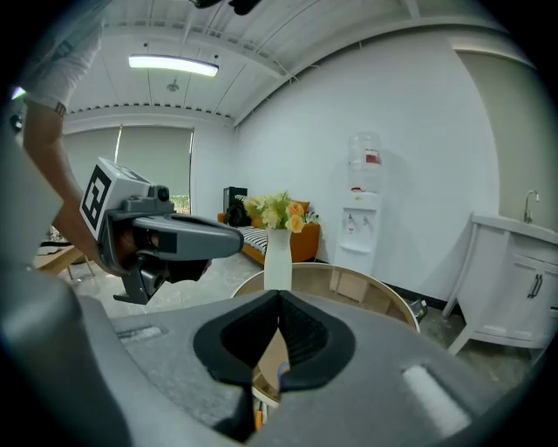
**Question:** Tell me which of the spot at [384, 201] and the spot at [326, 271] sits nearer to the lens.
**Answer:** spot at [326, 271]

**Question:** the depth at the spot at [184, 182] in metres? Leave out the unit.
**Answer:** 2.54

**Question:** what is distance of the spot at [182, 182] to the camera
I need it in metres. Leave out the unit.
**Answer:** 2.51

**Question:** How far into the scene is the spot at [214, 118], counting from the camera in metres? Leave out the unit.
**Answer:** 2.43

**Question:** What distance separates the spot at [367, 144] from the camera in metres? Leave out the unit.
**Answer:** 0.79

